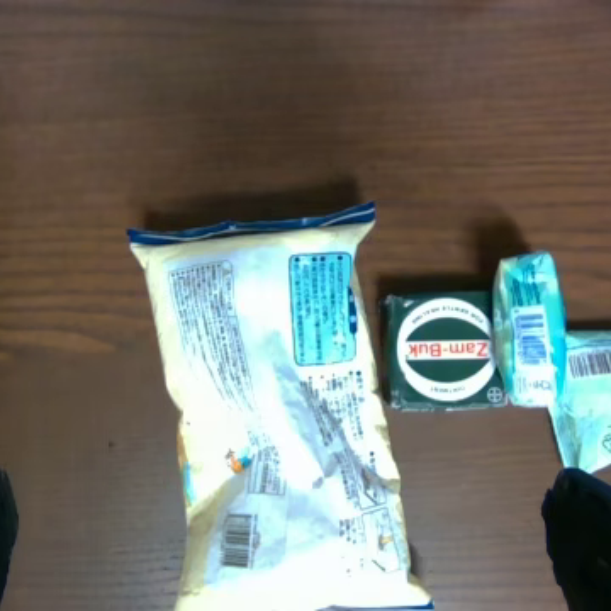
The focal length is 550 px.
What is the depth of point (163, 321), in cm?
29.4
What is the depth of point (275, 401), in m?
0.280
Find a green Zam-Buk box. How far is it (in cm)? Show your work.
Location: (443, 372)
Edge pixels: (442, 295), (447, 410)
Apparent size = √((447 - 442)² + (410 - 295)²) = 115 px
Physical size ≈ 6.2 cm
Depth = focal length × physical size / apparent size = 550 × 6.2 / 115 = 29.7 cm
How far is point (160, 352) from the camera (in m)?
0.324
